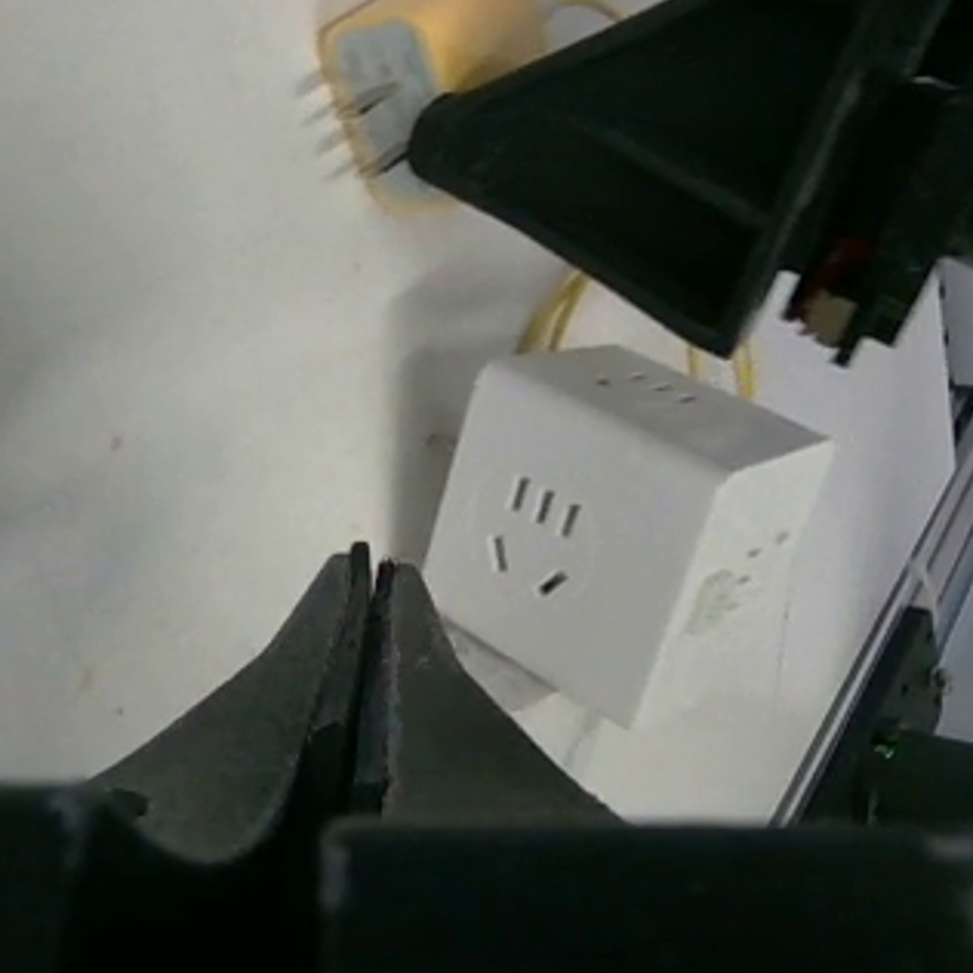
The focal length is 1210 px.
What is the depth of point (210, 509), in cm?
23.5
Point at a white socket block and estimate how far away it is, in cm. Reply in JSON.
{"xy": [626, 509], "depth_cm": 23.3}
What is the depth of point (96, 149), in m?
0.21
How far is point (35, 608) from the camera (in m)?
0.20
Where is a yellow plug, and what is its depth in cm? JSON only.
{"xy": [454, 26], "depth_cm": 25.0}
